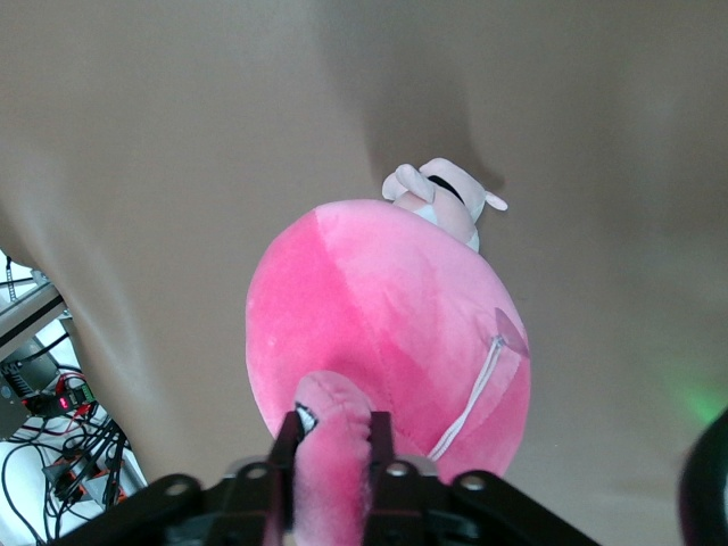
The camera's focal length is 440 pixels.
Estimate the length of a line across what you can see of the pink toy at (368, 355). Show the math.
True span ~ 12.1 cm
Edge pixels: (249, 375), (523, 331)
Apparent span = sqrt((523 - 249)**2 + (375 - 331)**2) = 278 px
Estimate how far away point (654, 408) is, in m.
0.68
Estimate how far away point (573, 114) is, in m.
0.51
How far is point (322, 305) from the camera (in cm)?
17.8
